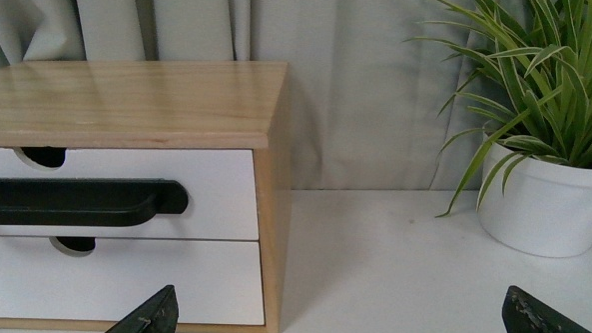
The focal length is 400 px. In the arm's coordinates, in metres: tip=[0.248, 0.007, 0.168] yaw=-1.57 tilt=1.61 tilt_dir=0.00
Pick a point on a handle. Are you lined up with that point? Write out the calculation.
Handle: at (81, 202)
Spot straight below the gripper: below the picture
Error right in the picture: about -0.167 m
Error up in the picture: about 0.175 m
Picture right, in the arm's axes = (cos(yaw), sin(yaw)) = (cos(-1.57), sin(-1.57)) = (0.001, -1.000)
Picture up, in the arm's axes = (-sin(yaw), cos(yaw)) = (1.000, 0.001)
Move = error right * picture right + error up * picture up = -0.167 * (0.001, -1.000) + 0.175 * (1.000, 0.001) = (0.175, 0.167) m
New position = tip + move = (0.248, 0.007) + (0.175, 0.167) = (0.423, 0.174) m
Length of the move = sqrt(0.175^2 + 0.167^2) = 0.242 m
Lined up (within 0.02 m)? 0.242 >= 0.02, so no
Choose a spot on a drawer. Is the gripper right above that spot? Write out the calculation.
Drawer: at (221, 196)
Spot straight below the gripper: below the picture
Error right in the picture: about -0.069 m
Error up in the picture: about 0.192 m
Picture right, in the arm's axes = (cos(yaw), sin(yaw)) = (cos(-1.57), sin(-1.57)) = (0.001, -1.000)
Picture up, in the arm's axes = (-sin(yaw), cos(yaw)) = (1.000, 0.001)
Move = error right * picture right + error up * picture up = -0.069 * (0.001, -1.000) + 0.192 * (1.000, 0.001) = (0.192, 0.069) m
New position = tip + move = (0.248, 0.007) + (0.192, 0.069) = (0.440, 0.076) m
Length of the move = sqrt(0.192^2 + 0.069^2) = 0.204 m
Lined up (within 0.02 m)? 0.204 >= 0.02, so no
